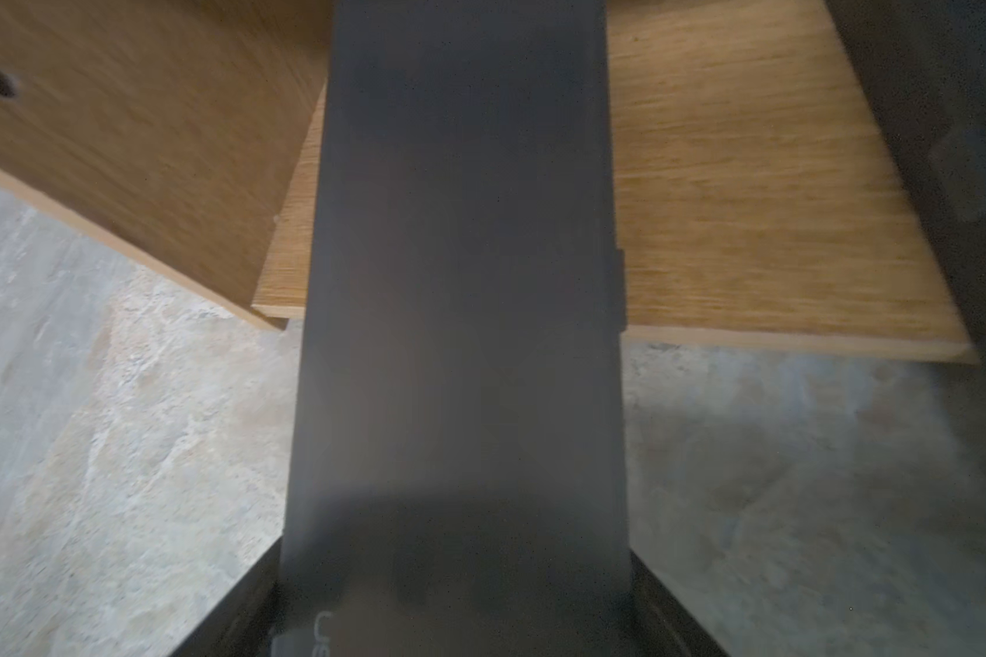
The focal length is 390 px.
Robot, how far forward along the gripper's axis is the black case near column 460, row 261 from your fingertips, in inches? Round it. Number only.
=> 1
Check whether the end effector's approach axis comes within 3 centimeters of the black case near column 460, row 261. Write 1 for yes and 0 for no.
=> 0
